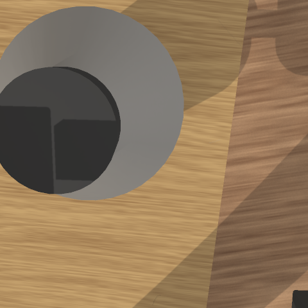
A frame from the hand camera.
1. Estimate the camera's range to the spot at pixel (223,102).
Approximately 28.8 cm.
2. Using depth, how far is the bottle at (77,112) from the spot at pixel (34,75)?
Around 1.3 cm.
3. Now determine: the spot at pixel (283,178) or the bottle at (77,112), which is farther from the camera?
The spot at pixel (283,178), I'd say.
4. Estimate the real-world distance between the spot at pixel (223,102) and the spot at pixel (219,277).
About 12.2 cm apart.
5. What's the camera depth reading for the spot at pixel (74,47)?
13.0 cm or so.
